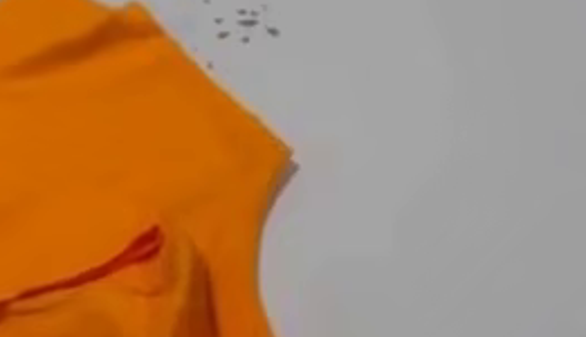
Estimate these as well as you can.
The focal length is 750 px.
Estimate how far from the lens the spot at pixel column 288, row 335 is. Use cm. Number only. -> 26.5
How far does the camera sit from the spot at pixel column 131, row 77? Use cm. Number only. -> 40.0
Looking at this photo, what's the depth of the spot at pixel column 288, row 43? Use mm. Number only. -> 430
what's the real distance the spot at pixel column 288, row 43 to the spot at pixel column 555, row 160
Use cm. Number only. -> 15.6
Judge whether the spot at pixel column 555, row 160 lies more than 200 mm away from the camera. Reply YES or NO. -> YES
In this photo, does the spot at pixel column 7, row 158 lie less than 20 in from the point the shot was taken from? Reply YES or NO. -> YES
